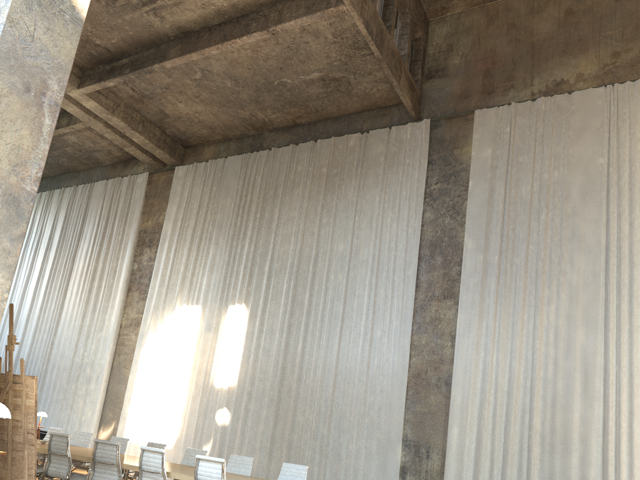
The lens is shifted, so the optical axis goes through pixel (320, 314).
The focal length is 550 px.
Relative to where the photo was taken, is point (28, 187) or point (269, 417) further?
point (269, 417)

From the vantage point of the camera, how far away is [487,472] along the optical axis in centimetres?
963

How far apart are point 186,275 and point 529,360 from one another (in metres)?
8.95

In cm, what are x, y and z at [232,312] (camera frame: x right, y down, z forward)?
(-214, -5, 1347)

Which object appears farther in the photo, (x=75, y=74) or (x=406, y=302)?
(x=75, y=74)

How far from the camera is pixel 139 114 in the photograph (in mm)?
14804

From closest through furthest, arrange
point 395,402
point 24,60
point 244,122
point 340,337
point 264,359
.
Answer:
1. point 24,60
2. point 395,402
3. point 340,337
4. point 264,359
5. point 244,122

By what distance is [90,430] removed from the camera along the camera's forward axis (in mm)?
14701

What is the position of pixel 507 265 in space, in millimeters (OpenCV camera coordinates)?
(3574, -920, 10454)

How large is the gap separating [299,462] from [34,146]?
849cm

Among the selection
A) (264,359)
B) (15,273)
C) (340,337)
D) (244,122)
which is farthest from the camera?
(15,273)

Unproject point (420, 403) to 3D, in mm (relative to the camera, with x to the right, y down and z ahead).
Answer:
(1967, 1738, 10706)

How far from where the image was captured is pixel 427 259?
11.5 meters

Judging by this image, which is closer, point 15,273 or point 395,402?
point 395,402

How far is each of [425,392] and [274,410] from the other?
133 inches

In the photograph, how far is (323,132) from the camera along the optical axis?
13852 millimetres

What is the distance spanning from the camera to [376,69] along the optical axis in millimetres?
11902

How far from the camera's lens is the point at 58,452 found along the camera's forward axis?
7537 mm

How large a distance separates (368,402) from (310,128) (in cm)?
732

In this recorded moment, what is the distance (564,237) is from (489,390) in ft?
10.2

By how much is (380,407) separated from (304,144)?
698cm

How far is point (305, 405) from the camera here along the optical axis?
1175 cm

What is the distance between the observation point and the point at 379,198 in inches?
482
